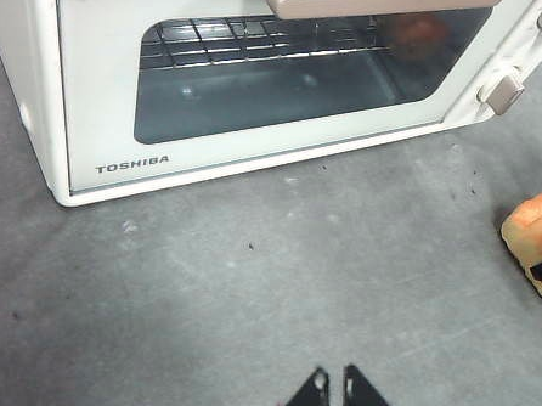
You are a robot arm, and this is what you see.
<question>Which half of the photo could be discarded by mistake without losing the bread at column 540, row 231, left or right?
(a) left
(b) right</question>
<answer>a</answer>
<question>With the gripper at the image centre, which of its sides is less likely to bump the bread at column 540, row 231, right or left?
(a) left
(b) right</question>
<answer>a</answer>
